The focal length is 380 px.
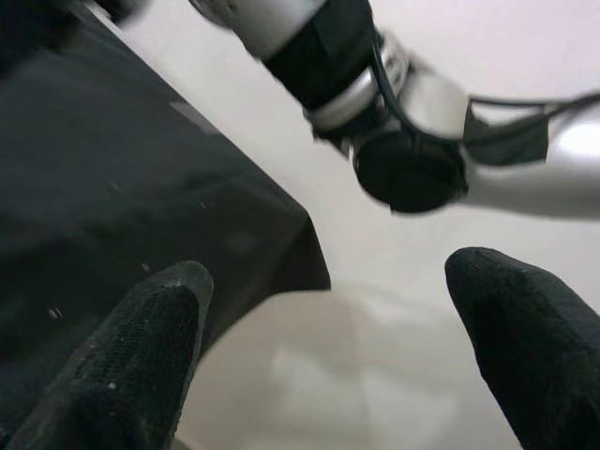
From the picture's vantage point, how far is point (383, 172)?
0.223 meters

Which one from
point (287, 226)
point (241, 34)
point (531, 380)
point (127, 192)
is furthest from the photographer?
point (287, 226)

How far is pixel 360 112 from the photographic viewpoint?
206mm

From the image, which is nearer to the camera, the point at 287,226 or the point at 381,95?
the point at 381,95

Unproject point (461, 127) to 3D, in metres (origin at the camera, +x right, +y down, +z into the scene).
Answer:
(0.088, -0.055, 0.218)

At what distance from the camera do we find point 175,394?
7.5 cm

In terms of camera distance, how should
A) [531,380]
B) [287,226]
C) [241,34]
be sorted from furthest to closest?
[287,226], [241,34], [531,380]

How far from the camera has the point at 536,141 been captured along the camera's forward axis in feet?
0.679

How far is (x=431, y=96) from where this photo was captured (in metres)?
0.218

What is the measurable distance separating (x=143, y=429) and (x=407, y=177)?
7.45 inches

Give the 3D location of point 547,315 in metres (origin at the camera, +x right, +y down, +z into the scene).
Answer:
(0.042, 0.016, 0.066)

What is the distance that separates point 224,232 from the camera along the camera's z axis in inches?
13.40

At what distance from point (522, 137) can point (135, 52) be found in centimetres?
49.4

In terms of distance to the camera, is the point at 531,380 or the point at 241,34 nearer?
the point at 531,380

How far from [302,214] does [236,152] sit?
11.2cm

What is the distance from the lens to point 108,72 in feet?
1.396

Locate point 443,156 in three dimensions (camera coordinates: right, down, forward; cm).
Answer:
(7.5, -3.7, 20.8)

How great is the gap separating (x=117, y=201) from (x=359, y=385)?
476 mm

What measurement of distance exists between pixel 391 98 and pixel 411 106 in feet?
0.057

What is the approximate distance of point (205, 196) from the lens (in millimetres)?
362

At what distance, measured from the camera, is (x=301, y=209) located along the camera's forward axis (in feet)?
1.491

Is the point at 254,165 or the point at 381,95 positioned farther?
the point at 254,165

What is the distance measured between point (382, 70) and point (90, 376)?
0.188m
